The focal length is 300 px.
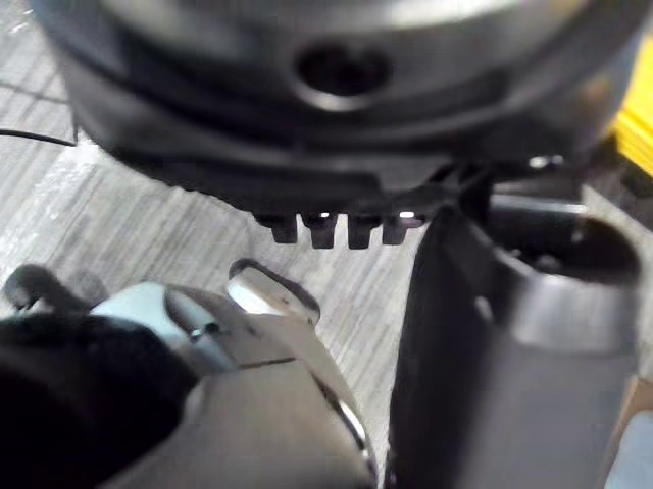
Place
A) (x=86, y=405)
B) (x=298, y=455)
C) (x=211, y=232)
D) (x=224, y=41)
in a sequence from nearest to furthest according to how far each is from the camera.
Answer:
(x=224, y=41) → (x=86, y=405) → (x=298, y=455) → (x=211, y=232)

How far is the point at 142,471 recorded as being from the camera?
0.063 metres

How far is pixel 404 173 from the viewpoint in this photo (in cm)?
5.5

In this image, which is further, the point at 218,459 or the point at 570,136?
the point at 218,459

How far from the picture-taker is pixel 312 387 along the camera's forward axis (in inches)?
5.31

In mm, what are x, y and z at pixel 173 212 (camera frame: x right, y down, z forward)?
(-314, -91, 577)

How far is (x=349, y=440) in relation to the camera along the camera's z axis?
128 mm

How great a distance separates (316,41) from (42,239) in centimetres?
75.7

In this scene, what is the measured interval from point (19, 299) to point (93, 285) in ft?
0.387

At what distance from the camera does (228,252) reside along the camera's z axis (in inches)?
23.50

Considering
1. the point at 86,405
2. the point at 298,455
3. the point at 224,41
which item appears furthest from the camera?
the point at 298,455

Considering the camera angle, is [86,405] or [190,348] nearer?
[86,405]

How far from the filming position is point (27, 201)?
551 millimetres

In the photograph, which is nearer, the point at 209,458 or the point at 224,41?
the point at 224,41

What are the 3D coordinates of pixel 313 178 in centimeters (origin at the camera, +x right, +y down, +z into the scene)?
(-0.5, -1.5, 5.7)

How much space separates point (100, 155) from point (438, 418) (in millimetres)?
704

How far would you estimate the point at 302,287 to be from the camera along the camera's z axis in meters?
0.624

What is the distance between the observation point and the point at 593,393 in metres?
0.044

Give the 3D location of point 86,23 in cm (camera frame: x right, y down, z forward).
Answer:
(-3.4, -3.1, 3.9)

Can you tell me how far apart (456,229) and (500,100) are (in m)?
0.020

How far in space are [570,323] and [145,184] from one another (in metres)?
0.672

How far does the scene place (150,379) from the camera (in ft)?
0.267
